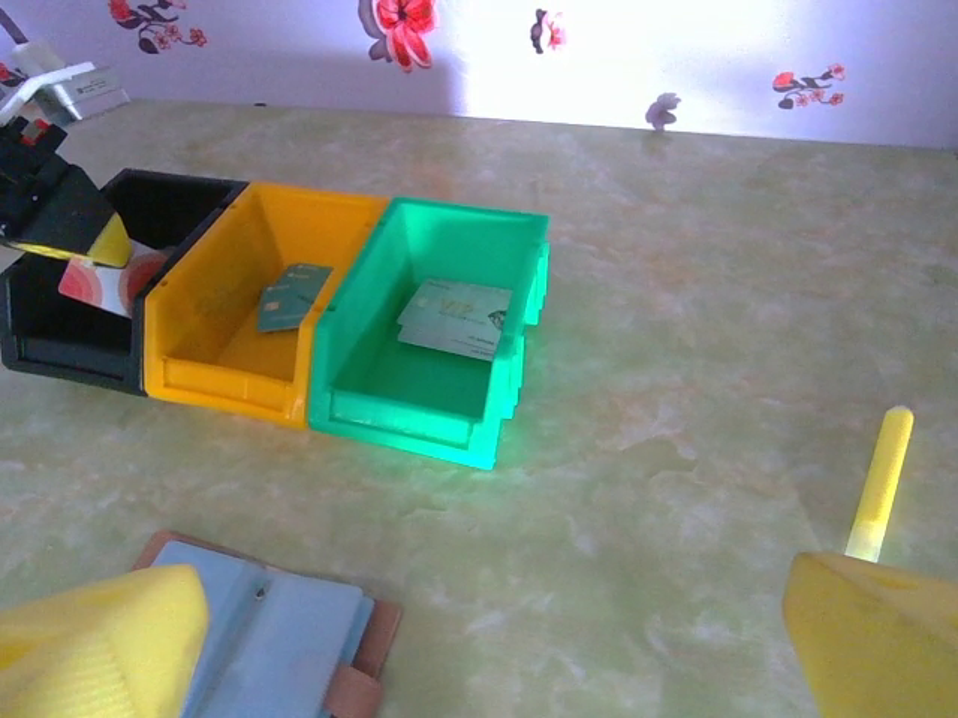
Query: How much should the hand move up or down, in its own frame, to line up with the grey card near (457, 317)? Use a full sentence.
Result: In the gripper's frame, the vertical correction needed to align with the grey card near (457, 317) is 8.5 cm down.
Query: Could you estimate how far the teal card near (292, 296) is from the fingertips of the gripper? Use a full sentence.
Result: The gap between the jaw tips and the teal card near (292, 296) is about 42.2 cm.
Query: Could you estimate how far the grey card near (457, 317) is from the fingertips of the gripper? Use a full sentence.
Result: The gap between the jaw tips and the grey card near (457, 317) is about 36.0 cm.
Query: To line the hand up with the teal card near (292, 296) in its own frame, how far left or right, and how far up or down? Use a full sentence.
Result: The alignment correction needed for the teal card near (292, 296) in the gripper frame is 15.7 cm left and 8.0 cm down.
